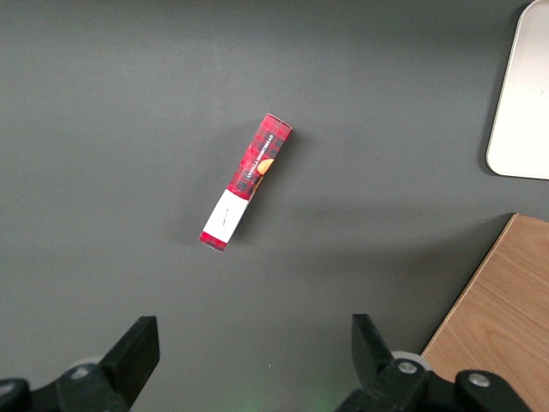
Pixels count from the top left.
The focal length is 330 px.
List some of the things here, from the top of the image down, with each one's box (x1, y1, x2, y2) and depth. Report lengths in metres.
1. white plastic tray: [486, 0, 549, 179]; 0.539 m
2. red plaid box: [199, 114, 292, 251]; 0.446 m

